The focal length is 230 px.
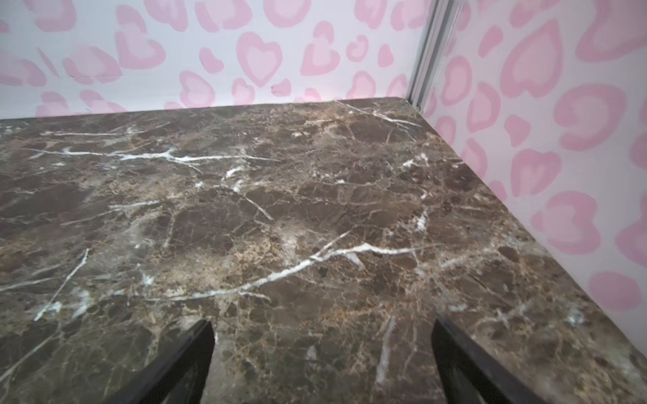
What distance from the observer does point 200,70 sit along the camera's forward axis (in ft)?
1.22

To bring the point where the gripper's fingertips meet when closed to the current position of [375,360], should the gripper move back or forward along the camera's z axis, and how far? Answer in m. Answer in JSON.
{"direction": "forward", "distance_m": 0.056}

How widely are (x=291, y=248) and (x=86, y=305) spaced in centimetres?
15.5

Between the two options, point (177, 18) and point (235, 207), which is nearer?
point (235, 207)

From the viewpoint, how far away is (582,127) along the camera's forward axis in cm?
22.9

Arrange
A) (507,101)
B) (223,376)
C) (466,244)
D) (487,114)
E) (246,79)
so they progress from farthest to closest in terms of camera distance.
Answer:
(246,79), (487,114), (507,101), (466,244), (223,376)

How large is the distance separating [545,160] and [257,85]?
42.5 centimetres

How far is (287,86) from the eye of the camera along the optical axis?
411 mm

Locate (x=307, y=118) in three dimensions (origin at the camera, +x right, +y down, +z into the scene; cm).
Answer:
(-2.4, -12.6, 36.0)

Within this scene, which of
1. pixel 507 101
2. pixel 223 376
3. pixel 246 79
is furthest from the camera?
pixel 246 79

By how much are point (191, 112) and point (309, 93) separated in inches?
7.99

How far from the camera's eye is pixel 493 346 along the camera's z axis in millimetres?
158

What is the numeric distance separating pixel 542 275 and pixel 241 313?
0.822 feet

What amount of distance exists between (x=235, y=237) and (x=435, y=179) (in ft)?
0.76

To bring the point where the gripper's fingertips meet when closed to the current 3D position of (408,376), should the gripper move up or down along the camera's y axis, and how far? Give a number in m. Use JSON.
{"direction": "down", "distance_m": 0.054}

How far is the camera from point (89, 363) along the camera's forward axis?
14.4 centimetres

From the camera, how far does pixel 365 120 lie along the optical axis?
359mm

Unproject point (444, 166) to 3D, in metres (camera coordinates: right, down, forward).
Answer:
(0.155, -0.044, 0.289)

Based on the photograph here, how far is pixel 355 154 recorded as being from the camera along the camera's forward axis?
29.9 centimetres

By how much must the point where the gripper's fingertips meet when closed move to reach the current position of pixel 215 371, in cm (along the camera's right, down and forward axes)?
(-6.7, 5.0, 5.0)

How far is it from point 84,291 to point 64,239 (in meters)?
0.07

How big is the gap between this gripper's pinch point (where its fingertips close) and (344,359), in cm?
7.4

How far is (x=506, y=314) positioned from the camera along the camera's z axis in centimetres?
17.2

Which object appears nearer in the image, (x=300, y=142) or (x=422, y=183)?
(x=422, y=183)

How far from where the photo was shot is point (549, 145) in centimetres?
25.7

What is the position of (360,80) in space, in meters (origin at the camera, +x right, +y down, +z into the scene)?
(0.070, -0.216, 0.425)
